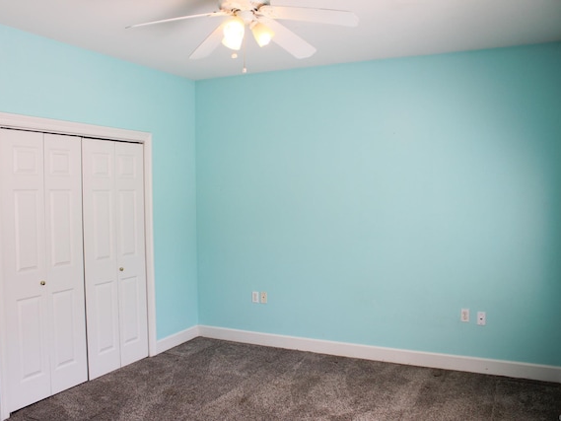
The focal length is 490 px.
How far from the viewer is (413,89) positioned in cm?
397

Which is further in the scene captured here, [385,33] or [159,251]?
[159,251]

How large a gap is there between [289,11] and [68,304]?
261 centimetres

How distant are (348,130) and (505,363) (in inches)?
86.7

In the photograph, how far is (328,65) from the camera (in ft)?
13.9

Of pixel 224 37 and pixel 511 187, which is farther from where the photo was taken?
pixel 511 187

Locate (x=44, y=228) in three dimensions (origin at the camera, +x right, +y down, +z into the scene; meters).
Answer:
(-1.65, 0.12, 3.42)

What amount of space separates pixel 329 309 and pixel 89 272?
2030 mm

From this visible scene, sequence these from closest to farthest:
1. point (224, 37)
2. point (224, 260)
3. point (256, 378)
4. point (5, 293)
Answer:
point (224, 37) < point (5, 293) < point (256, 378) < point (224, 260)

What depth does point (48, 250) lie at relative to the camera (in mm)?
3453

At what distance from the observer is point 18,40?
10.5 feet

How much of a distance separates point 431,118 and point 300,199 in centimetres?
129

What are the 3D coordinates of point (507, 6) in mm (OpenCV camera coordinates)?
(1313, -1182, 2864)

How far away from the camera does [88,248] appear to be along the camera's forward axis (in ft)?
12.3

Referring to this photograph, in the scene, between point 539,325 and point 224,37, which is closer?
point 224,37

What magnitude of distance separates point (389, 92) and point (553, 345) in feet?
7.50

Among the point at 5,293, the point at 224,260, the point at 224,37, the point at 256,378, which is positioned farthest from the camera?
the point at 224,260

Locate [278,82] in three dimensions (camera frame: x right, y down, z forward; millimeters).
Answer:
(-18, -1157, 4442)

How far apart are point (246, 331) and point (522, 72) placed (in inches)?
126

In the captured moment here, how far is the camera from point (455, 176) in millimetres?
3857

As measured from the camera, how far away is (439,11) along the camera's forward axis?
2.94 metres

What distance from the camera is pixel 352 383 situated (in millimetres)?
3674

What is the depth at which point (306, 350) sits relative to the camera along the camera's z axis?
174 inches
